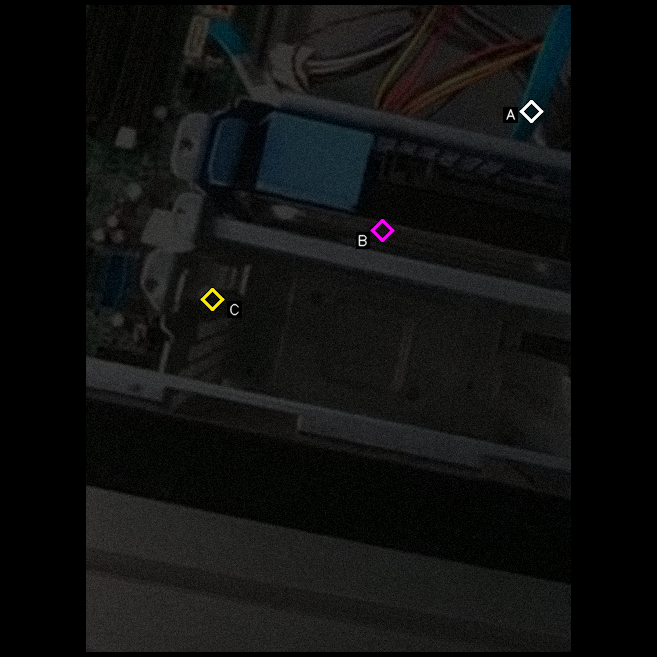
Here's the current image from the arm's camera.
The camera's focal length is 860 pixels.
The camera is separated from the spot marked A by 0.259 m.
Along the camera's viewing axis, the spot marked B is 0.221 m out.
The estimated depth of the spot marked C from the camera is 0.282 m.
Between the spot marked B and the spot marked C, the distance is 0.082 m.
